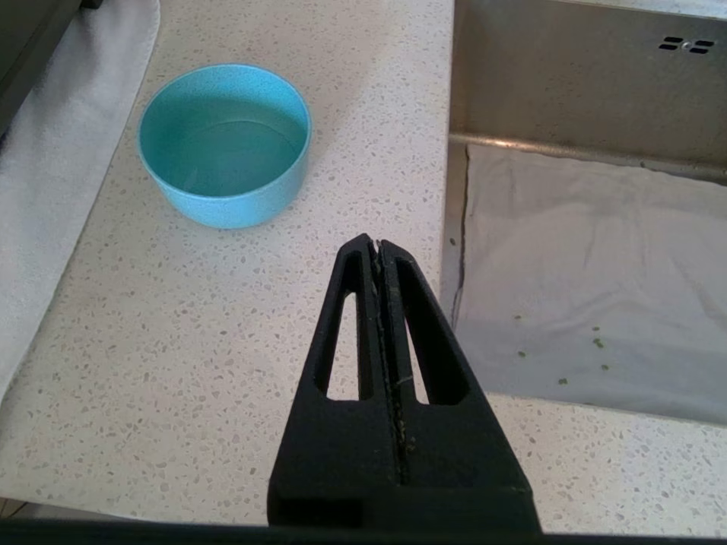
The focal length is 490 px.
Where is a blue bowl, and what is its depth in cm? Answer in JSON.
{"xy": [223, 130], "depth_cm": 35.1}
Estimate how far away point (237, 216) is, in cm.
31.1
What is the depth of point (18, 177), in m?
0.348
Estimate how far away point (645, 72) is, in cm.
51.5
